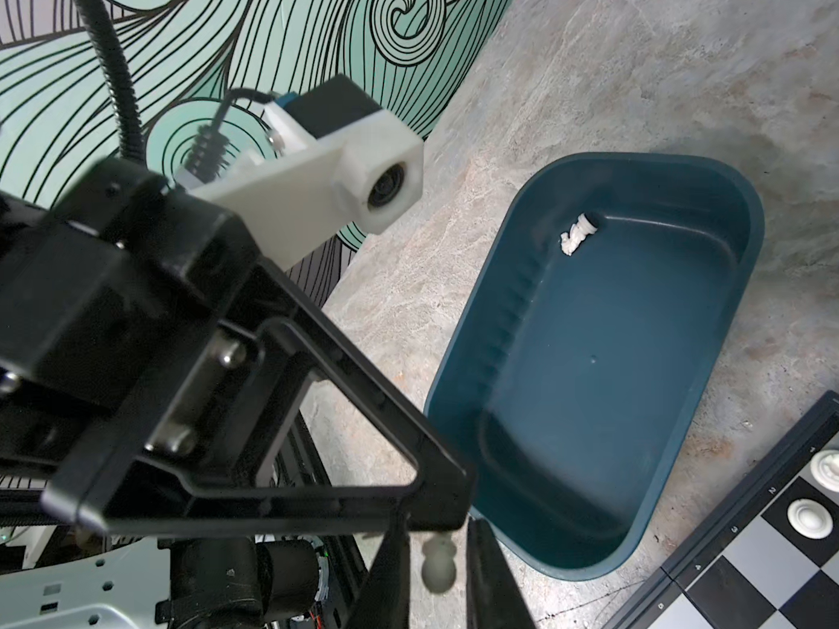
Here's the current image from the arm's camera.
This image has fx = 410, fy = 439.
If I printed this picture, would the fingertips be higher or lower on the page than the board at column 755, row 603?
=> Higher.
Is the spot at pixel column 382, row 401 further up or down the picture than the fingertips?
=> Up.
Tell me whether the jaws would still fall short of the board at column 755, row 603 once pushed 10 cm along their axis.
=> No.
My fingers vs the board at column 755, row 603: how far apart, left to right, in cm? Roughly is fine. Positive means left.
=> -16
